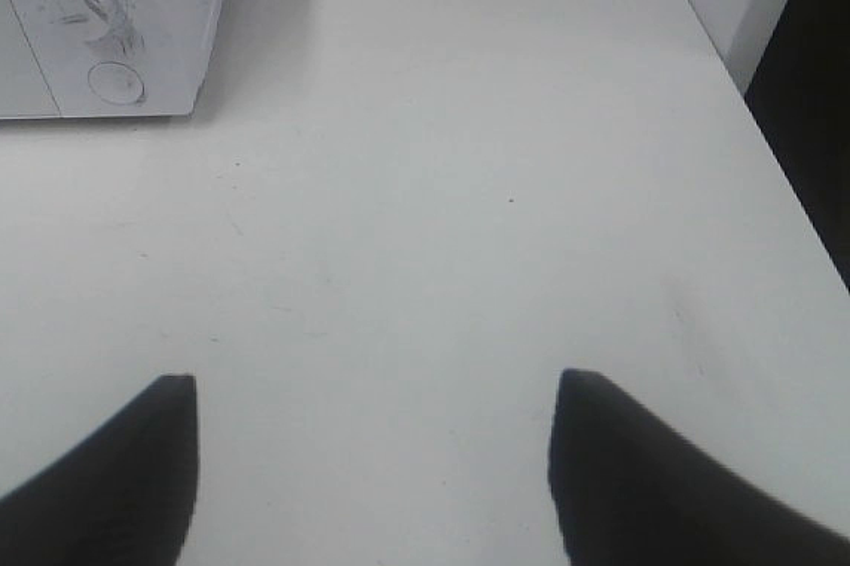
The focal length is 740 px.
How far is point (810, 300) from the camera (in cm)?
43.0
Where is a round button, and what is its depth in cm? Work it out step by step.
Pixel: (115, 82)
Endpoints: (89, 83), (141, 83)
Apparent size = 141 - 89 = 52 px
True size ≈ 3.4 cm
Depth = focal length * true size / apparent size = 740 * 3.4 / 52 = 48.4 cm
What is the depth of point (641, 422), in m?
0.098
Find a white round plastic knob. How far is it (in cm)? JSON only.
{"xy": [85, 9], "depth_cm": 44.1}
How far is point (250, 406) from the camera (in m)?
0.392
